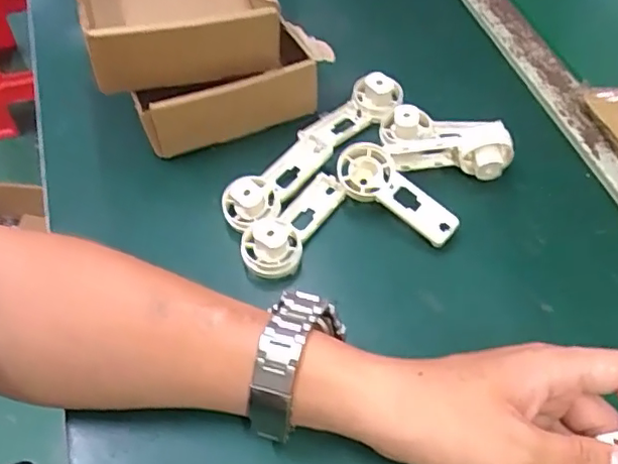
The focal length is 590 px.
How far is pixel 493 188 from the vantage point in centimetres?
43.1

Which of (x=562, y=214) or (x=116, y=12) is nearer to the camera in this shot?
(x=562, y=214)

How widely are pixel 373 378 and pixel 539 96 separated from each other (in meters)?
0.313

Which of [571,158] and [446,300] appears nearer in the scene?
[446,300]

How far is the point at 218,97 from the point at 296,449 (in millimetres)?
241

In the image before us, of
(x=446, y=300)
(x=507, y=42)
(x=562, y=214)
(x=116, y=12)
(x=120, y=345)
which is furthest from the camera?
(x=507, y=42)

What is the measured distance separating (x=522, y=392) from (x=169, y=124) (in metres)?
0.291

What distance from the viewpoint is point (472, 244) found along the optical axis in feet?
1.327

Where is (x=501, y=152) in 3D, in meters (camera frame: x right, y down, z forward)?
(0.137, -0.056, 0.416)

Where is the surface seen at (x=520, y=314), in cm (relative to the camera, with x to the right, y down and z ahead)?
(13.7, 5.3, 37.6)

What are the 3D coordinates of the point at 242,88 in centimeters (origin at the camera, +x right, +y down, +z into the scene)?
(-4.7, -10.1, 41.8)

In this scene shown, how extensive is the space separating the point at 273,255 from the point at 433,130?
0.171m

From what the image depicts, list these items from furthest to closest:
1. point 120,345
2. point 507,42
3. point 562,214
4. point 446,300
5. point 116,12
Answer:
point 507,42
point 116,12
point 562,214
point 446,300
point 120,345

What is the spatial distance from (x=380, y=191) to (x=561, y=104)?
0.193m

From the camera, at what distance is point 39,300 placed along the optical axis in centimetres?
30.8

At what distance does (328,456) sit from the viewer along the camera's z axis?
315 millimetres

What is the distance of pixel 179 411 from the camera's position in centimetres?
33.0

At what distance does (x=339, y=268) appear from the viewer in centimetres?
39.1

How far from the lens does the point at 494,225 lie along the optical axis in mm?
410

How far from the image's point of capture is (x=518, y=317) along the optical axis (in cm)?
37.4

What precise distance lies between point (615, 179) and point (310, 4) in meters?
0.395

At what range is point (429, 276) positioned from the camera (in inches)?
15.34

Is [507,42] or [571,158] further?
[507,42]
